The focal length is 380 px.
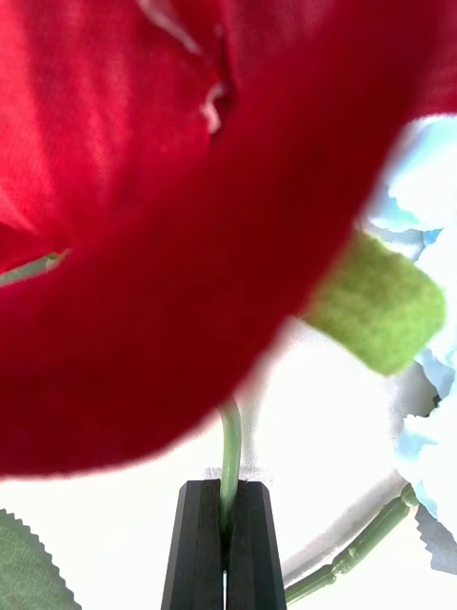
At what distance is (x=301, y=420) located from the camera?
10.3 cm

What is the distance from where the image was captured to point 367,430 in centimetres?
10.4

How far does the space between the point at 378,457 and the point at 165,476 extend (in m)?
0.062

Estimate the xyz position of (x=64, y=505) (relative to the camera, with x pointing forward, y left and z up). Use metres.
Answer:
(0.112, 0.049, -0.061)

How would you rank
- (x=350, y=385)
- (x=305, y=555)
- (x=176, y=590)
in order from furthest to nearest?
(x=305, y=555), (x=350, y=385), (x=176, y=590)

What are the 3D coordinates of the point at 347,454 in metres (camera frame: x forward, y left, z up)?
(0.107, -0.035, -0.043)

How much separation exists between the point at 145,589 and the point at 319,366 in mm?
99

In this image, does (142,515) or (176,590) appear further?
(142,515)

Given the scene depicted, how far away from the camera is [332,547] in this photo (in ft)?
0.390

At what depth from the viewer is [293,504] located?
0.113m

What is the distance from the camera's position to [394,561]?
12.1 cm

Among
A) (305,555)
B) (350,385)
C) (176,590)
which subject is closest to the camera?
(176,590)

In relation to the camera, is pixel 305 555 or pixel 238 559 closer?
pixel 238 559

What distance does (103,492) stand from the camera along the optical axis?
4.35 inches

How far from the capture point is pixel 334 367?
0.319ft

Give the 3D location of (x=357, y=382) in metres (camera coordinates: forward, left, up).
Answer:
(0.099, -0.035, -0.021)

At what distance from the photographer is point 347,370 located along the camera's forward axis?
9.8 centimetres

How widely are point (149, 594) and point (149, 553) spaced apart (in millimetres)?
19

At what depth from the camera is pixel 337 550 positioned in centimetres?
12.0

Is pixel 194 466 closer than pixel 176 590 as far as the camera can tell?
No
